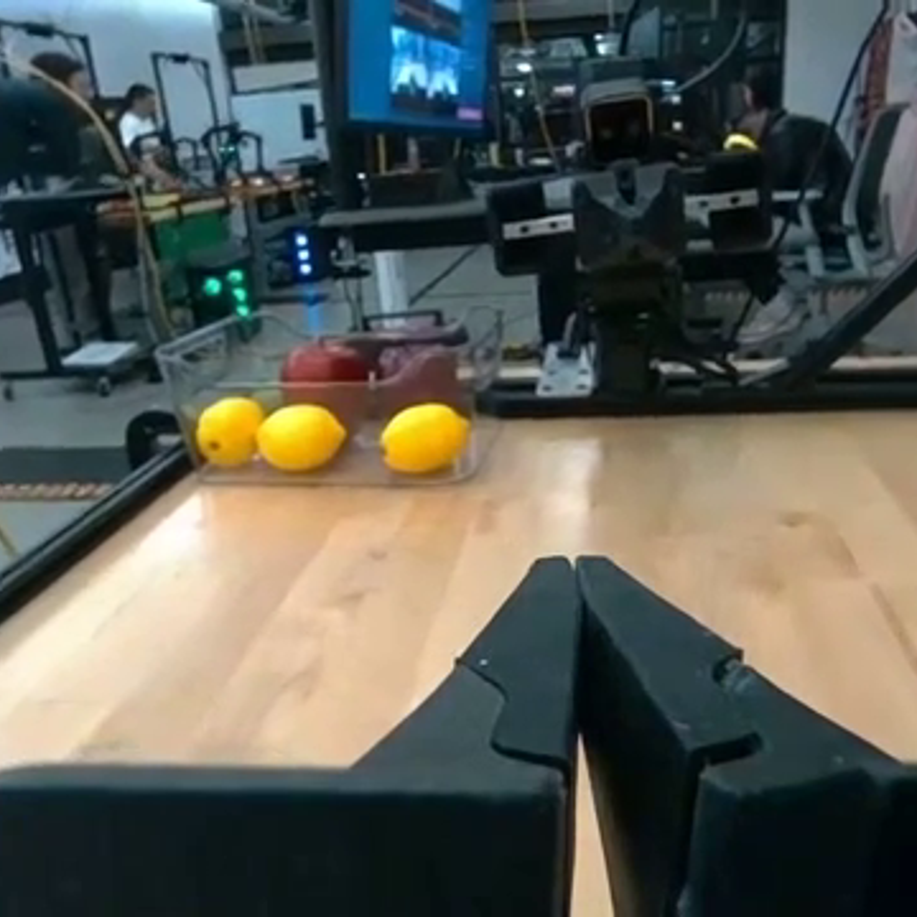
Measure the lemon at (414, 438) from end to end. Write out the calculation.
Actual size ≈ 6.5 cm
Opposite edges: (380, 438), (467, 438)
Apparent size = 467 − 380 = 87 px
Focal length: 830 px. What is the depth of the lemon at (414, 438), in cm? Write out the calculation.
Distance = focal length × actual size ÷ apparent size = 830 × 6.5 ÷ 87 = 62.0 cm
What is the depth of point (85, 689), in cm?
40.9
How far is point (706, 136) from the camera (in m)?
0.57
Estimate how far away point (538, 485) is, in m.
0.61
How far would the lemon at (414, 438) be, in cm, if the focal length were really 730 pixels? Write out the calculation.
Distance = focal length × actual size ÷ apparent size = 730 × 6.5 ÷ 87 = 54.5 cm
